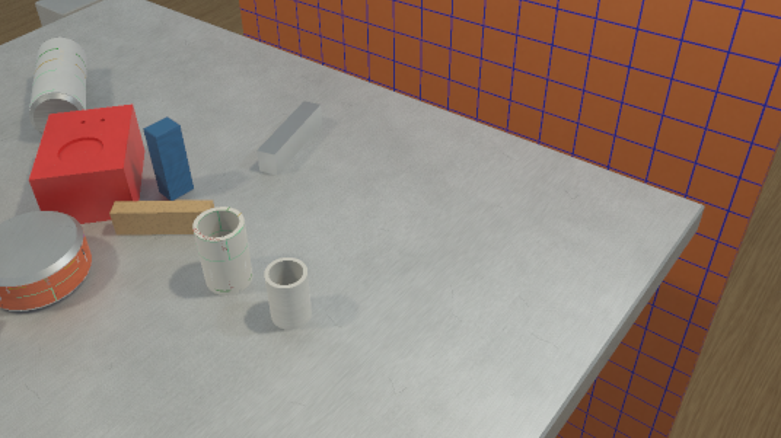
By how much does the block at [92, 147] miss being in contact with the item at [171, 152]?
18 millimeters
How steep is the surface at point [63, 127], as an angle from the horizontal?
0 degrees
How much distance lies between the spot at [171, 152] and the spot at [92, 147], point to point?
72 millimeters
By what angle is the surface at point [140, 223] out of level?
90 degrees
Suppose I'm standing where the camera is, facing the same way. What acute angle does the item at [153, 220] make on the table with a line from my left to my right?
1 degree
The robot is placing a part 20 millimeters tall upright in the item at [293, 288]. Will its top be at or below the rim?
yes
